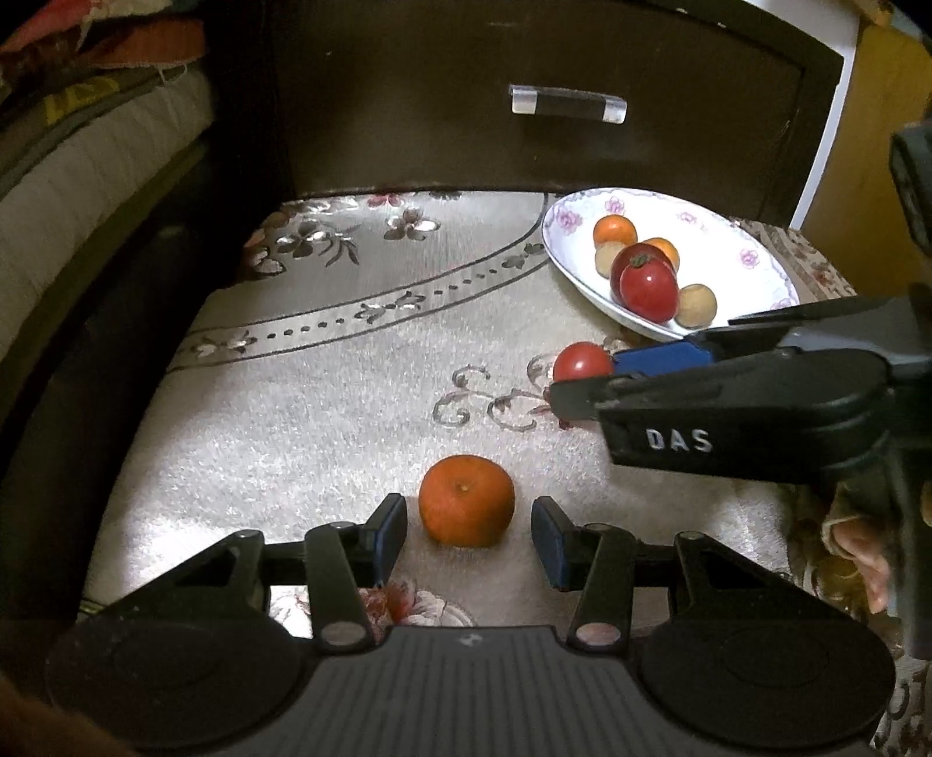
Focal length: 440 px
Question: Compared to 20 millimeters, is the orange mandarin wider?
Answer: yep

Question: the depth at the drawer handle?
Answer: 258 millimeters

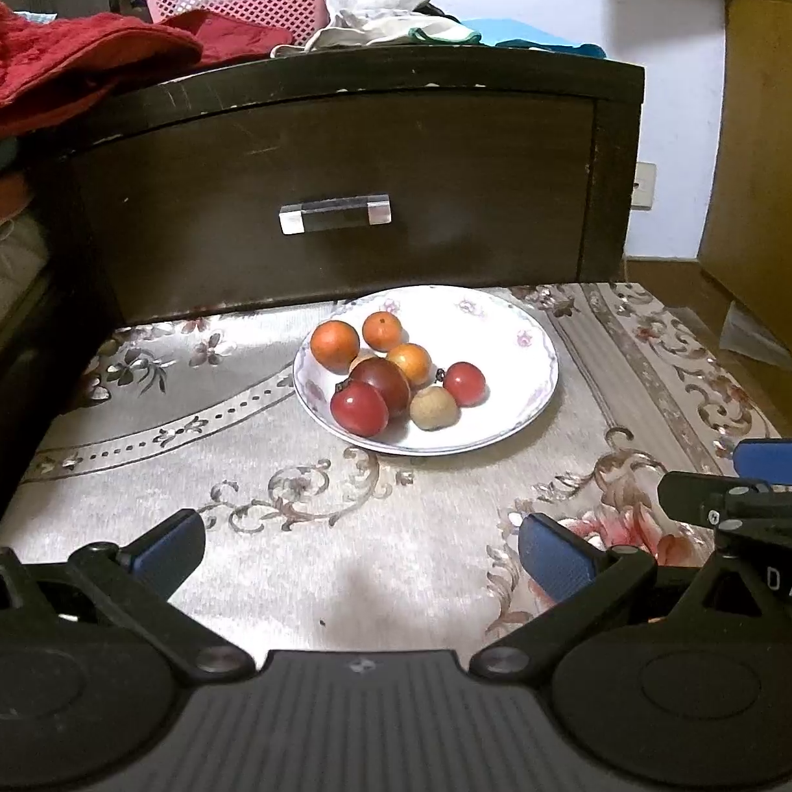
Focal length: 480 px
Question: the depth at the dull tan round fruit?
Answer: 292 millimeters

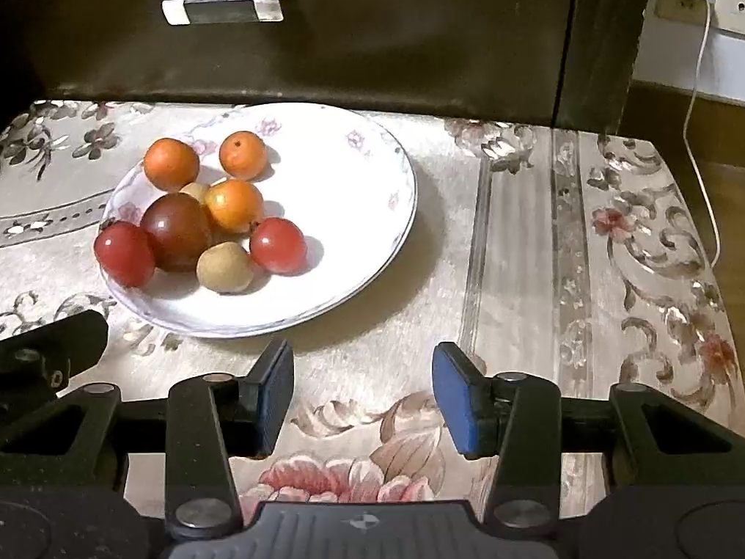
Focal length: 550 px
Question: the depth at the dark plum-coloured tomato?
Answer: 266 millimeters

